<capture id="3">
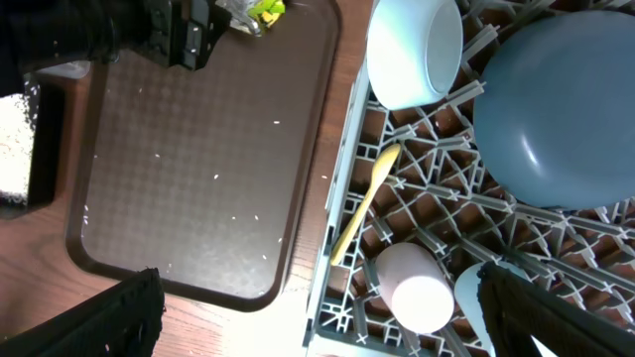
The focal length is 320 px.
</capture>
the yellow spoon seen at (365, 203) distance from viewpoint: 37 cm
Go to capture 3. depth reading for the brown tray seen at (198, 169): 42 cm
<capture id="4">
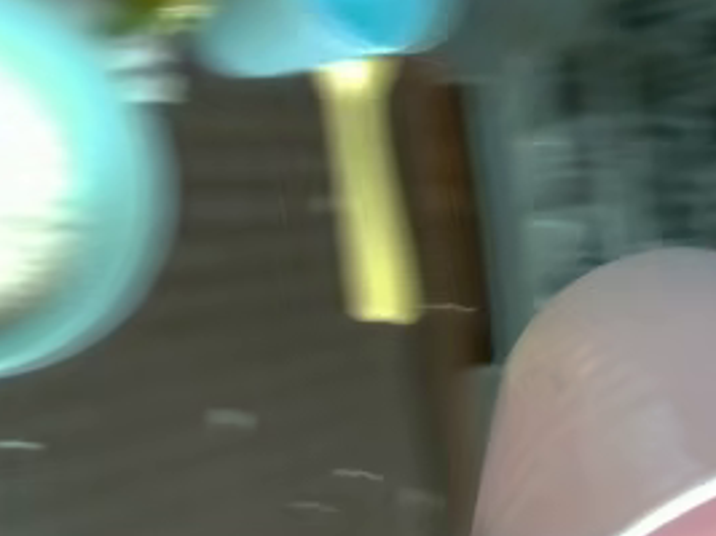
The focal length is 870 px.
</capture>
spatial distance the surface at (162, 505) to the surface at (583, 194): 23 cm
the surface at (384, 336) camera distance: 41 cm
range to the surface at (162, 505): 34 cm
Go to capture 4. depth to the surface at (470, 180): 46 cm
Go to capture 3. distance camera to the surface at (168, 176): 42 cm
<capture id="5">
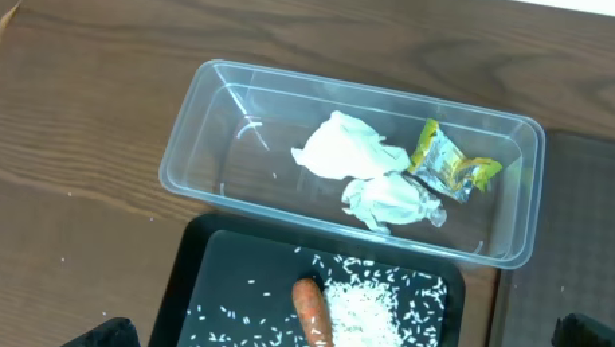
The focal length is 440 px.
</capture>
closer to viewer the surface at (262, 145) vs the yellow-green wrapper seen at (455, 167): the yellow-green wrapper seen at (455, 167)
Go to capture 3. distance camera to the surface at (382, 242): 40 cm
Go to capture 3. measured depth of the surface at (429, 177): 38 cm
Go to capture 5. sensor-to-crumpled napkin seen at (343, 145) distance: 42 cm
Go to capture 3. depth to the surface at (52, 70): 39 cm
